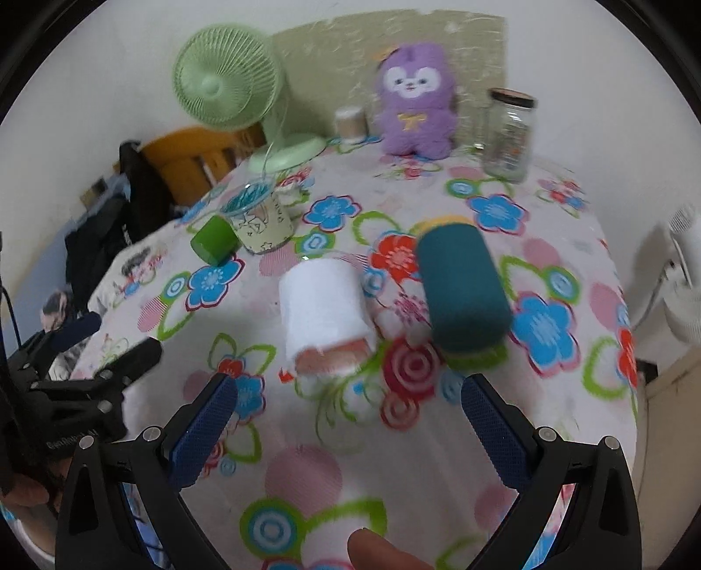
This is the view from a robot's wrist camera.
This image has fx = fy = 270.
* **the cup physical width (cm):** 6.1
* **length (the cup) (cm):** 9.3
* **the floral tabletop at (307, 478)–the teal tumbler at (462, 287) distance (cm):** 17.6
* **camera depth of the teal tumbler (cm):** 17.7
